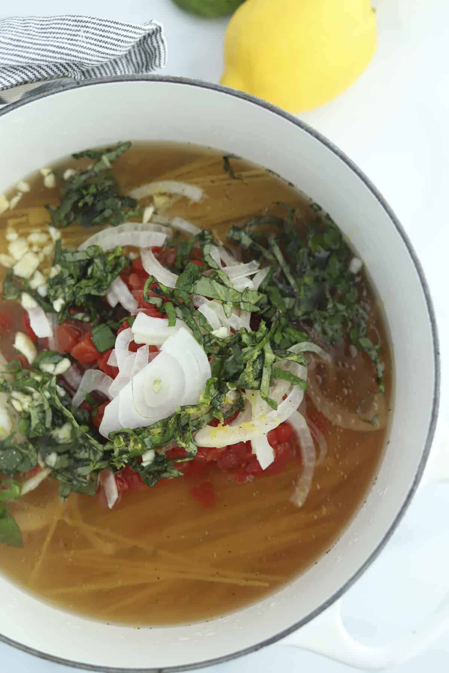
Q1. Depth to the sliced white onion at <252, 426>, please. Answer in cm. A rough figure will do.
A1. 46 cm.

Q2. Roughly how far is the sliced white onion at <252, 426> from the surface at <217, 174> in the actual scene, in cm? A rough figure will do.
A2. 14 cm.

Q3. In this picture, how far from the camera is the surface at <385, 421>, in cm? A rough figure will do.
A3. 49 cm.

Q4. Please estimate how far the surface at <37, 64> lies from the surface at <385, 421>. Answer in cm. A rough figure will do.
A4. 26 cm.

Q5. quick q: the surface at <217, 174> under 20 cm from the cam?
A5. No.

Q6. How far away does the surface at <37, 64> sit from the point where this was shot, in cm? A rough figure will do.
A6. 46 cm.

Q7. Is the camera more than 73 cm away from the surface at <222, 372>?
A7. No.

